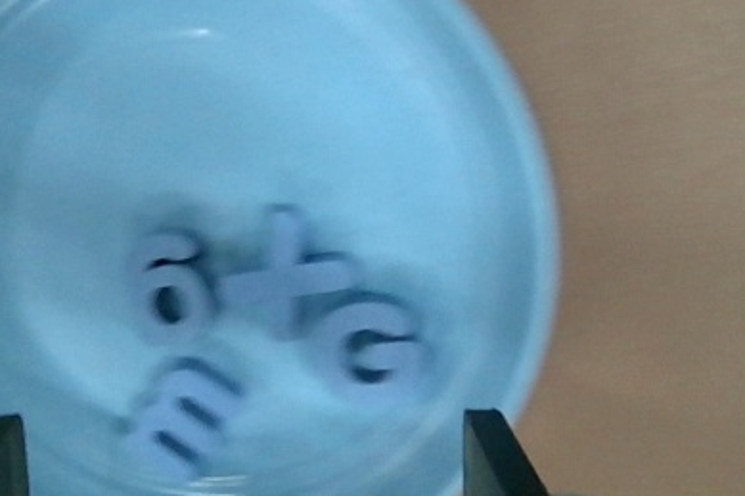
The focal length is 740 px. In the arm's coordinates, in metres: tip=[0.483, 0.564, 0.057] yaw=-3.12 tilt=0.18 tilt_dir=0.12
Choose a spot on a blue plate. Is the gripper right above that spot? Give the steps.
Blue plate: pixel (62, 131)
Where the gripper would land: (288, 336)
Error right in the image: about -0.069 m
Error up in the image: about 0.058 m
Image right, in the arm's axes = (cos(yaw), sin(yaw)) = (cos(-3.12), sin(-3.12)) = (-1.000, -0.022)
Image up, in the arm's axes = (-sin(yaw), cos(yaw)) = (0.022, -1.000)
Move = error right * image right + error up * image up = -0.069 * (-1.000, -0.022) + 0.058 * (0.022, -1.000) = (0.070, -0.056) m
New position = tip + move = (0.483, 0.564) + (0.070, -0.056) = (0.553, 0.508) m
Distance to move = sqrt(0.070^2 + (-0.056)^2) = 0.090 m
Lined up (within 0.02 m)? 0.090 >= 0.02, so no
